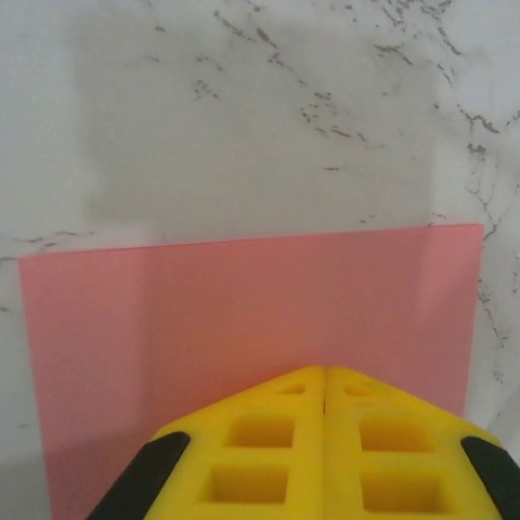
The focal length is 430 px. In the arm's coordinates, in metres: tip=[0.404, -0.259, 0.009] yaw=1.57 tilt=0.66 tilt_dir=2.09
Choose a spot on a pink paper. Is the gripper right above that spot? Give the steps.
Pink paper: pixel (144, 335)
Going straight down, the gripper lands at: (324, 390)
Error right in the picture ≈ -0.037 m
Error up in the picture ≈ 0.021 m
Picture right, in the arm's axes = (cos(yaw), sin(yaw)) = (cos(1.57), sin(1.57)) = (0.001, 1.000)
Picture up, in the arm's axes = (-sin(yaw), cos(yaw)) = (-1.000, 0.001)
Move = error right × picture right + error up × picture up = -0.037 × (0.001, 1.000) + 0.021 × (-1.000, 0.001) = (-0.021, -0.037) m
Goal = tip + move = (0.404, -0.259) + (-0.021, -0.037) = (0.383, -0.296) m
Distance to move = √((-0.021)² + (-0.037)²) = 0.043 m
Lined up (within 0.02 m)? 0.043 ≥ 0.02, so no
